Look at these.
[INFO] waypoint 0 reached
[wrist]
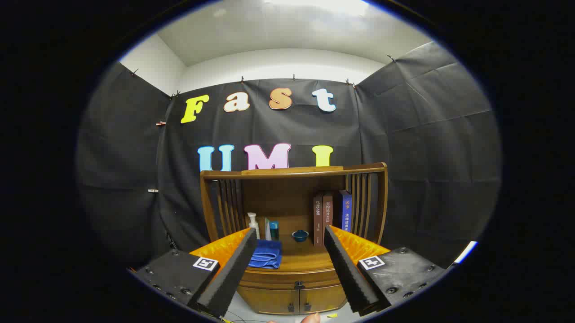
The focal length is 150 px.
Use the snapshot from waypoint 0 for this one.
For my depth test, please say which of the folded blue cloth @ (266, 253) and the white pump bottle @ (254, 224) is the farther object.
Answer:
white pump bottle
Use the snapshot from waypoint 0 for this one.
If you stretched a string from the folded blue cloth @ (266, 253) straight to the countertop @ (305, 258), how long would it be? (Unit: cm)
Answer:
15.7
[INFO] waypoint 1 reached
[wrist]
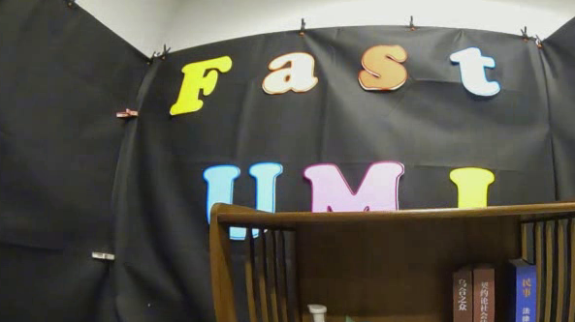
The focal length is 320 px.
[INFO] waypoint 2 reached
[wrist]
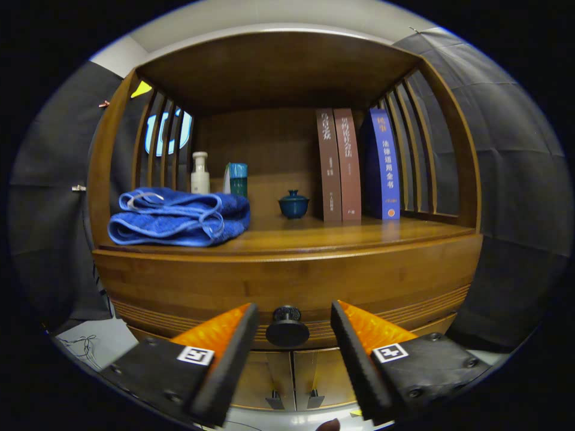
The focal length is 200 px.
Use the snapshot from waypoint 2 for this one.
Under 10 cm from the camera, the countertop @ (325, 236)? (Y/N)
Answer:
N
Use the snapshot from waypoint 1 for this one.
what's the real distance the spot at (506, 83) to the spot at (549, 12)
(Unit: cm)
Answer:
86.0
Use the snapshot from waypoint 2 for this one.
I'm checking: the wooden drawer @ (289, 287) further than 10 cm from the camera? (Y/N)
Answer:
Y
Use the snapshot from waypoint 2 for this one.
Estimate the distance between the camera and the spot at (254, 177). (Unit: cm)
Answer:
51.1
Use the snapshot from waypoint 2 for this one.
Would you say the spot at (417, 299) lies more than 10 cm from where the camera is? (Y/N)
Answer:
Y
